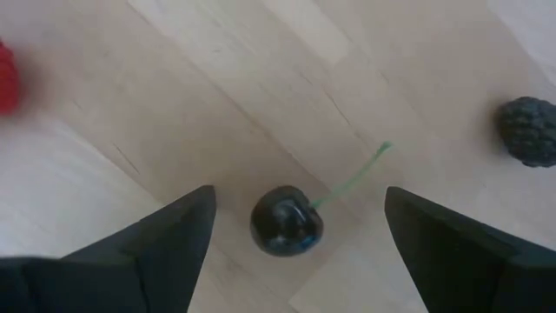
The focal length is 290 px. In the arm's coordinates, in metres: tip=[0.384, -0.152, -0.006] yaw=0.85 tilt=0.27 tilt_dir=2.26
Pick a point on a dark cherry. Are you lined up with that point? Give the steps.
Dark cherry: pixel (287, 221)
Where the gripper would land: (307, 205)
Offset right in the image ≈ -0.008 m
Offset up in the image ≈ -0.004 m
Image right, in the arm's axes = (cos(yaw), sin(yaw)) = (cos(0.85), sin(0.85)) = (0.660, 0.751)
Image up, in the arm's axes = (-sin(yaw), cos(yaw)) = (-0.751, 0.660)
Move = offset right · image right + offset up · image up = -0.008 · (0.660, 0.751) + (-0.004) · (-0.751, 0.660) = (-0.002, -0.009) m
New position = tip + move = (0.384, -0.152) + (-0.002, -0.009) = (0.382, -0.161) m
Distance to move = √((-0.002)² + (-0.009)²) = 0.009 m
Lined up (within 0.02 m)? 0.009 < 0.02, so yes
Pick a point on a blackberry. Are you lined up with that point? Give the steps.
Blackberry: pixel (529, 130)
Where the gripper would land: (307, 205)
Offset right in the image ≈ 0.084 m
Offset up in the image ≈ 0.029 m
Image right, in the arm's axes = (cos(yaw), sin(yaw)) = (cos(0.85), sin(0.85)) = (0.660, 0.751)
Image up, in the arm's axes = (-sin(yaw), cos(yaw)) = (-0.751, 0.660)
Move = offset right · image right + offset up · image up = 0.084 · (0.660, 0.751) + 0.029 · (-0.751, 0.660) = (0.034, 0.082) m
New position = tip + move = (0.384, -0.152) + (0.034, 0.082) = (0.418, -0.070) m
Distance to move = √(0.034² + 0.082²) = 0.089 m
Lined up (within 0.02 m)? 0.089 ≥ 0.02, so no
